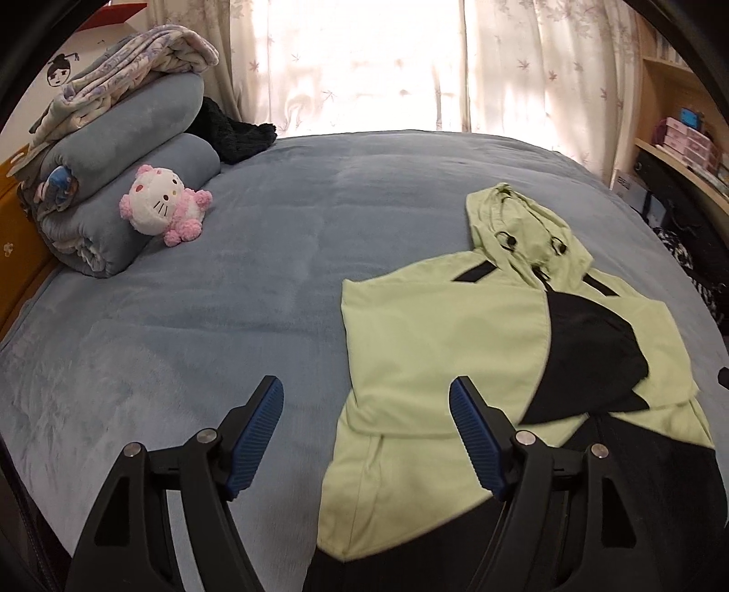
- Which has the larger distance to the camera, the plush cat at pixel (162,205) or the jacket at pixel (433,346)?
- the plush cat
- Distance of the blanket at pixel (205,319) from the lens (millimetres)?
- 361 millimetres
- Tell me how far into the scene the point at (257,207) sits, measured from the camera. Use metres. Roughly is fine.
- 0.58 metres
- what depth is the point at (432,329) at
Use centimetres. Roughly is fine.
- 31 centimetres
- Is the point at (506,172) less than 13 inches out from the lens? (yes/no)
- no
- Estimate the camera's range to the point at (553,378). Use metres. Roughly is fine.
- 0.25 metres
